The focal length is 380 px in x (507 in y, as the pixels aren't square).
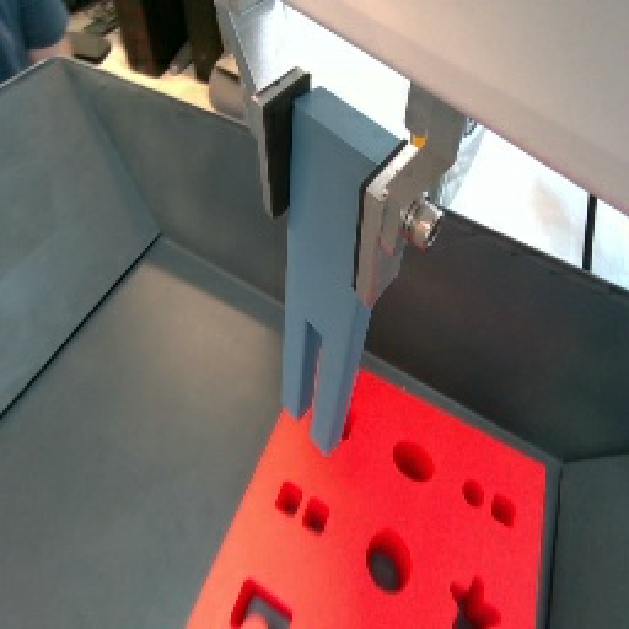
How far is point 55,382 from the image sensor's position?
1.384 feet

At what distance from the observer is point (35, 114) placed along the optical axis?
0.455m

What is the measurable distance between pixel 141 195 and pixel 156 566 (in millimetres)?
356

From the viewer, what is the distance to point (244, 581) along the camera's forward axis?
0.287 metres

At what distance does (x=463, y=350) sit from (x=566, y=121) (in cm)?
35.2

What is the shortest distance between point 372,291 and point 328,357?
55 millimetres

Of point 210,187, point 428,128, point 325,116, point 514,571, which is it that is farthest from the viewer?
point 210,187

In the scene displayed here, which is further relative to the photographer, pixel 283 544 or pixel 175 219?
pixel 175 219

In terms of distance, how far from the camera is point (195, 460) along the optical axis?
1.254 feet

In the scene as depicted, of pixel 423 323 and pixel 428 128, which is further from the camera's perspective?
pixel 423 323

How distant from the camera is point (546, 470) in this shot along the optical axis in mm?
382

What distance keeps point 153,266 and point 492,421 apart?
1.429 feet

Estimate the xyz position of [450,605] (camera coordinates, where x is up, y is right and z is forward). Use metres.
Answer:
(-0.162, 0.106, 0.281)

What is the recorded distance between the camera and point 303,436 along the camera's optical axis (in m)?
0.344

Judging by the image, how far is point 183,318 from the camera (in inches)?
18.44

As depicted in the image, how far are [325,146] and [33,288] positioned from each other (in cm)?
44.0

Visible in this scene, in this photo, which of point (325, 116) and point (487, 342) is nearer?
point (325, 116)

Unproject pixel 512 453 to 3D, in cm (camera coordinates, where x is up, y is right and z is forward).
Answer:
(-9.3, 18.2, 33.9)

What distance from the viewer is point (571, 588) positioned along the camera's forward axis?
31.6 centimetres

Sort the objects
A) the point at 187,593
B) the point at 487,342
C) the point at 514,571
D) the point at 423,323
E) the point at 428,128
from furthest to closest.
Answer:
the point at 423,323, the point at 487,342, the point at 187,593, the point at 514,571, the point at 428,128

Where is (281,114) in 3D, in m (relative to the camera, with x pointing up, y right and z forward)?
(0.050, -0.009, 0.128)

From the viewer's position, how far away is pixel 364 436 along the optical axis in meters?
0.345

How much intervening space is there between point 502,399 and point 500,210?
0.282 metres
